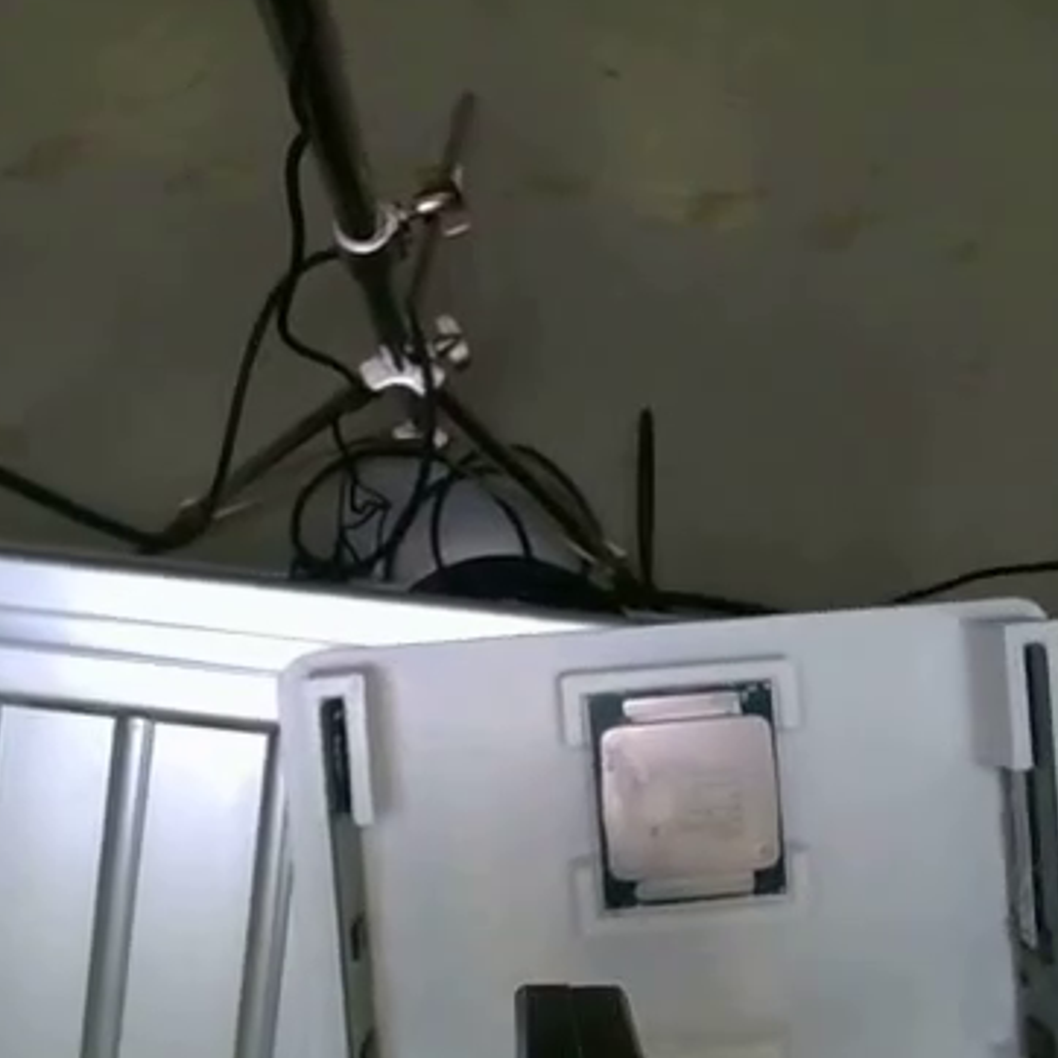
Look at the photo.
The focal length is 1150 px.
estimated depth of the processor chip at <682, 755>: 28 centimetres.
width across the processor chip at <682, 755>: 4 centimetres.
